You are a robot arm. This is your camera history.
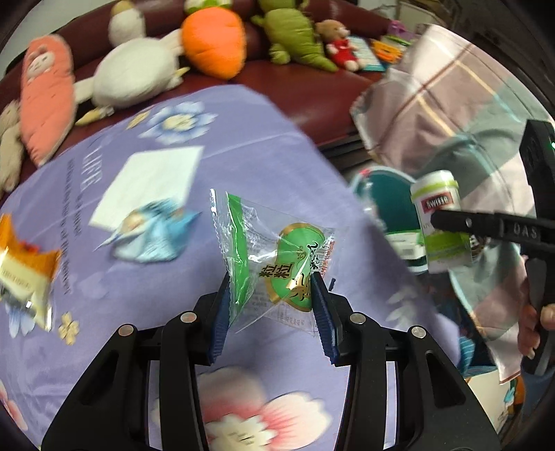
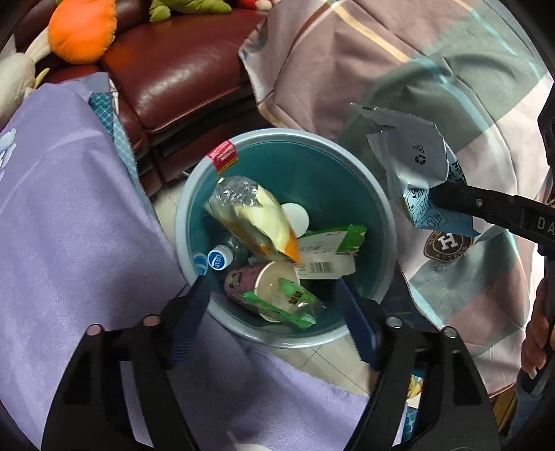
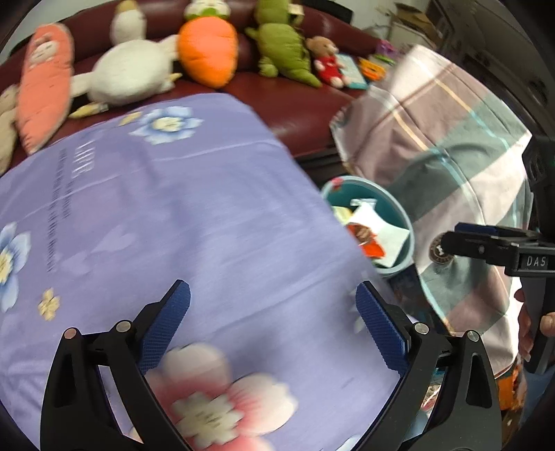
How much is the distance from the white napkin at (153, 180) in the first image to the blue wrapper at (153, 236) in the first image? About 4.1 inches.
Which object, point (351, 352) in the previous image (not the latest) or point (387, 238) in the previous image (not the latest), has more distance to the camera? Point (351, 352) in the previous image (not the latest), it's more distant.
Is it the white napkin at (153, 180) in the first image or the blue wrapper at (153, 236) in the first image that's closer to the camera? The blue wrapper is closest.
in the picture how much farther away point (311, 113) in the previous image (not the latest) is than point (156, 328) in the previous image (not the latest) Something like 8.2 inches.
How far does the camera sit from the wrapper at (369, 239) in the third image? Approximately 13.7 inches.
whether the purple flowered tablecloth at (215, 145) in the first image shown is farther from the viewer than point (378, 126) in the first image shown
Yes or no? no
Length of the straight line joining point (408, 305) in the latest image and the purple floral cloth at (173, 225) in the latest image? Around 29.1 inches, point to point.
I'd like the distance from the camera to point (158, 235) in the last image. About 8.8 inches from the camera.
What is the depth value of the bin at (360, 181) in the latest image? Close to 18.0 inches.
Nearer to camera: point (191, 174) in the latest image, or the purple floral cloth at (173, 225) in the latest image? The nearer one is the purple floral cloth at (173, 225) in the latest image.
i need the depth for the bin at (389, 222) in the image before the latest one The camera is 8.6 inches from the bin at (389, 222) in the image before the latest one.
